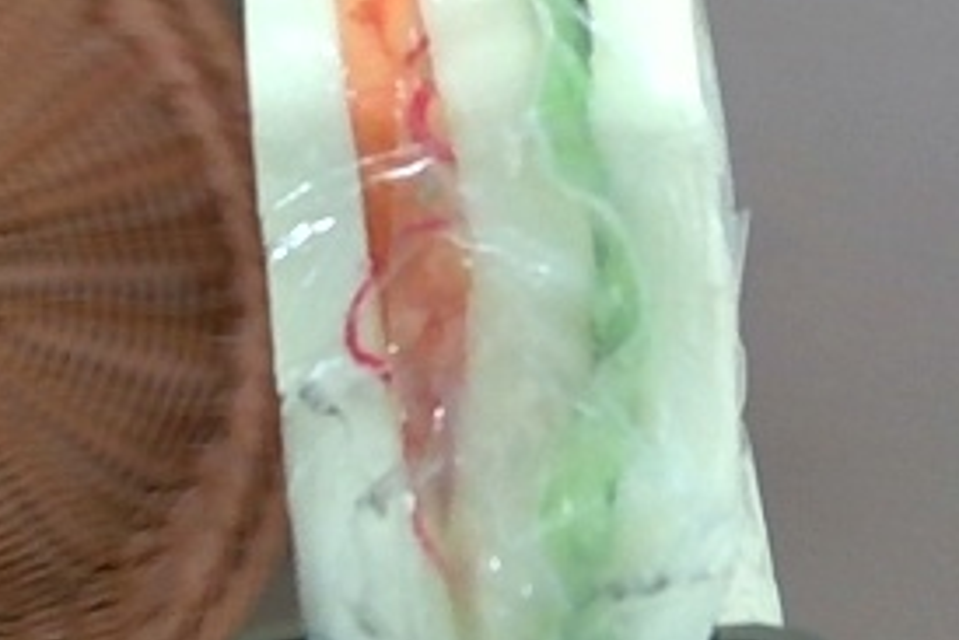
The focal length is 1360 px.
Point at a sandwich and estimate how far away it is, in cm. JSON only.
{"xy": [491, 152], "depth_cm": 13.6}
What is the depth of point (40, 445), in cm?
40.0
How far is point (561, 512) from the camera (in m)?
0.12
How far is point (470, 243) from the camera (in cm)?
13.2
